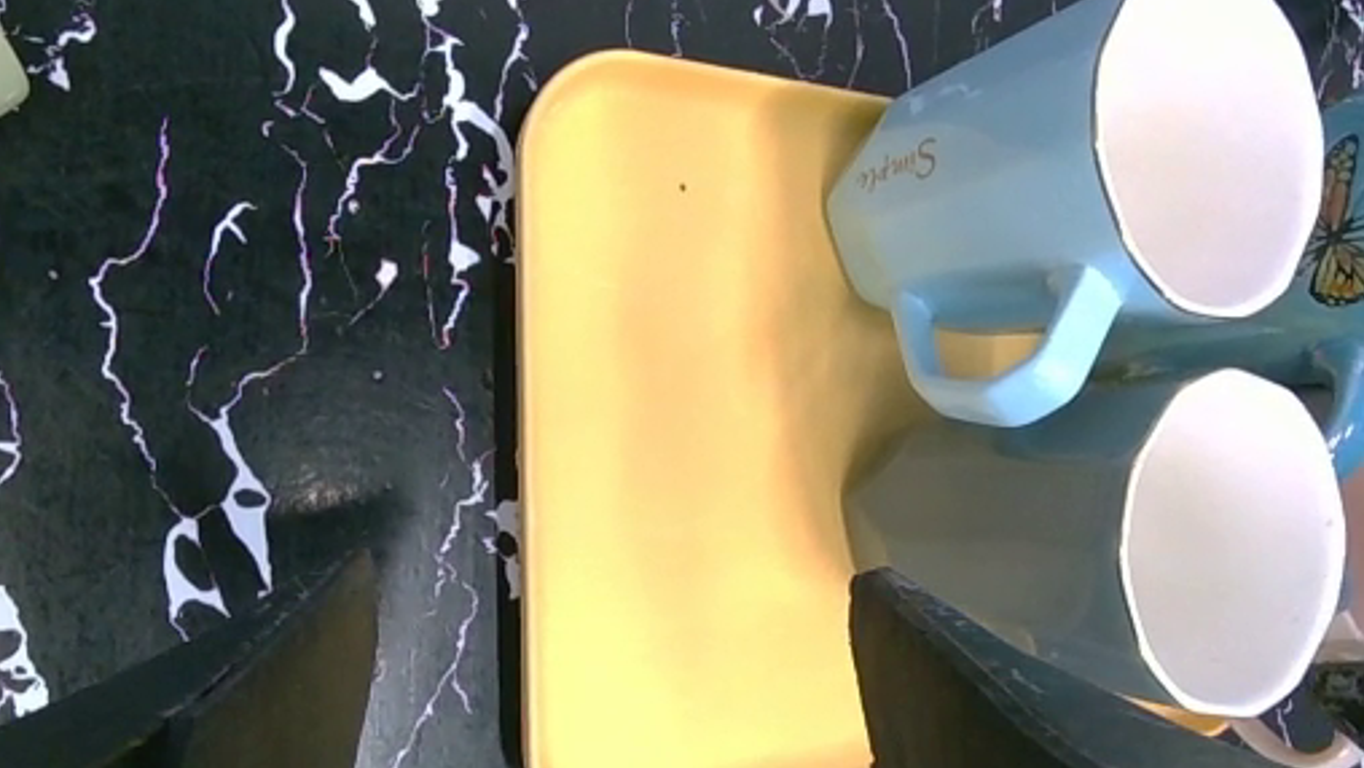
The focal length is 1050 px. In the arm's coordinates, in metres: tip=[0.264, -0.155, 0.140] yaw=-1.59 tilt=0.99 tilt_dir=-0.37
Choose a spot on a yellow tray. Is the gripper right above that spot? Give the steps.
Yellow tray: pixel (683, 476)
Spot straight below the gripper: (385, 546)
Gap right in the picture ≈ 0.085 m
Gap up in the picture ≈ 0.020 m
Picture right, in the arm's axes = (cos(yaw), sin(yaw)) = (cos(-1.59), sin(-1.59)) = (-0.019, -1.000)
Picture up, in the arm's axes = (-sin(yaw), cos(yaw)) = (1.000, -0.019)
Move = gap right × picture right + gap up × picture up = 0.085 × (-0.019, -1.000) + 0.020 × (1.000, -0.019) = (0.018, -0.085) m
Target = tip + move = (0.264, -0.155) + (0.018, -0.085) = (0.282, -0.240) m
Distance to move = √(0.018² + (-0.085)²) = 0.087 m
Lined up (within 0.02 m)? 0.087 ≥ 0.02, so no
